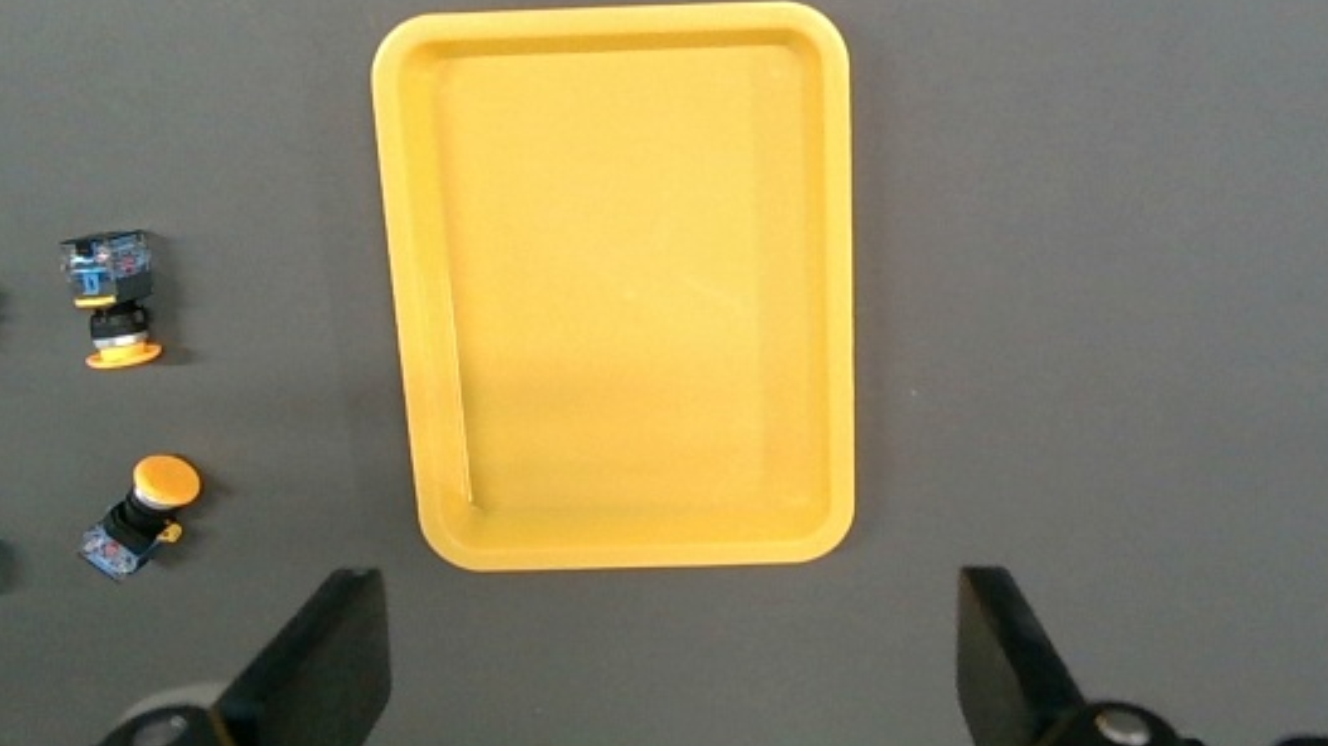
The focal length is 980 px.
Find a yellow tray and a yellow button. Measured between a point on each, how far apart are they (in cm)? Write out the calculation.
Yellow tray: at (618, 180), depth ~ 57.8 cm
Yellow button: at (165, 480), depth ~ 60.1 cm
Offset in the image plane ~ 33.9 cm
Depth offset = 60.1 - 57.8 = 2.3 cm
Total distance = sqrt(offset in the image plane**2 + depth offset**2) = sqrt(33.9**2 + 2.3**2) = 34.0 cm
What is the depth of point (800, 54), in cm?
55.6
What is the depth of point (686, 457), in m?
0.614
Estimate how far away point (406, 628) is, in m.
0.643
